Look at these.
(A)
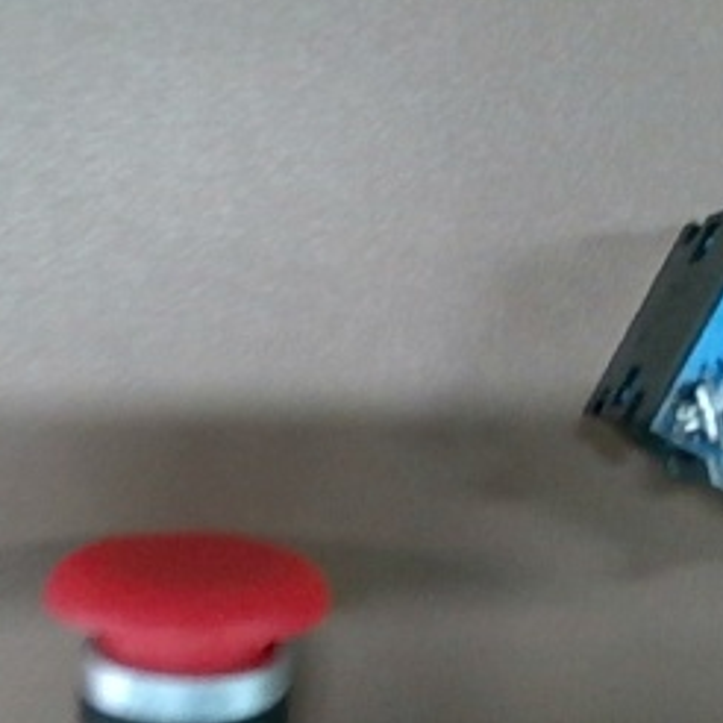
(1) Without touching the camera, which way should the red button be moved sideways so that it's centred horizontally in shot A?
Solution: right
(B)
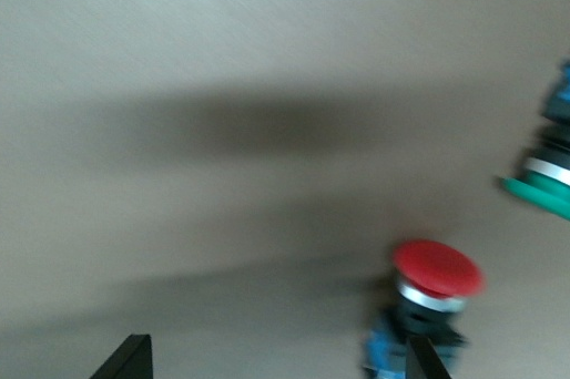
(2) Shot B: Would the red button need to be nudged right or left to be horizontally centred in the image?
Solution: left
